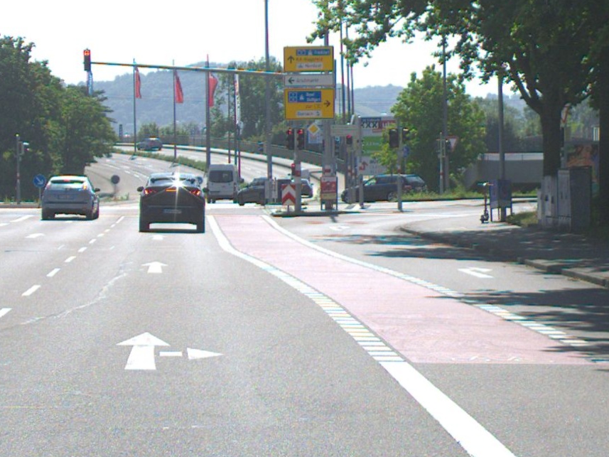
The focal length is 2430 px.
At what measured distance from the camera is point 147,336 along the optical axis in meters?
23.3

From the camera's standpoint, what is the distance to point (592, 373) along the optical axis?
19.4 m

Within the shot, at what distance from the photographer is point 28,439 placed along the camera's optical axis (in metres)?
14.0

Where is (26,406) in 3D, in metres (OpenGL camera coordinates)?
(-1.83, -1.16, -16.02)

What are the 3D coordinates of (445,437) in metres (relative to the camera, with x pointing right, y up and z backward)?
(0.83, -1.22, -14.29)

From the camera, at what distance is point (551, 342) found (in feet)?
77.3

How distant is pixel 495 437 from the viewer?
14.3m

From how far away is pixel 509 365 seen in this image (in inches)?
800

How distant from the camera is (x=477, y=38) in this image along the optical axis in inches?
2486

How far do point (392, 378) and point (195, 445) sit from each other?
5.12m

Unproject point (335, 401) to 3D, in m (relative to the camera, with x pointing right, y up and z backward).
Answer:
(0.21, -1.18, -16.70)

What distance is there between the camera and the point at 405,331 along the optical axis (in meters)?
25.0

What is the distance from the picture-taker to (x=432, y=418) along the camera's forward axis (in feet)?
50.8
